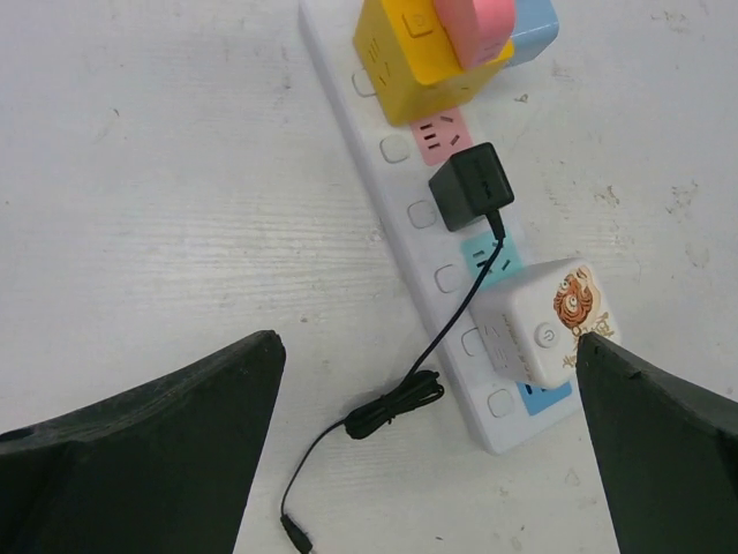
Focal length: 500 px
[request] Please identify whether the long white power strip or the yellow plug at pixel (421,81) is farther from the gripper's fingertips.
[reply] The long white power strip.
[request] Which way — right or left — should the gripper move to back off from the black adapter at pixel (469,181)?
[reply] Left.
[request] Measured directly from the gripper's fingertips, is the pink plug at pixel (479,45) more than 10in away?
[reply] No.
